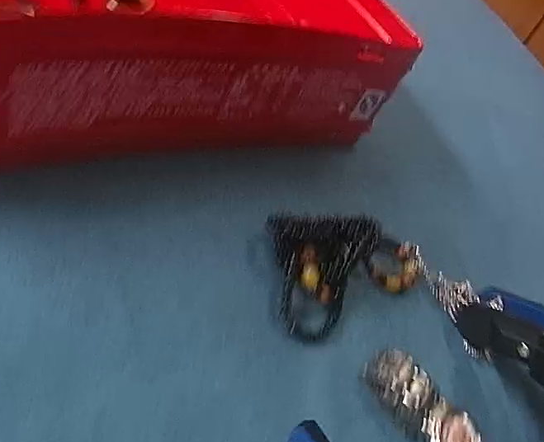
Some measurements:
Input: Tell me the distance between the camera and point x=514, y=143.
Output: About 0.417 metres.
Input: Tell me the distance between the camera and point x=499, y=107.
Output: About 0.452 metres.
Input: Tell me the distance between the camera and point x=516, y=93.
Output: About 0.515 metres.
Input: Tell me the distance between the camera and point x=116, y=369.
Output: About 0.147 metres.
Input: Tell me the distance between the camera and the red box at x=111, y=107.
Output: About 0.174 metres.
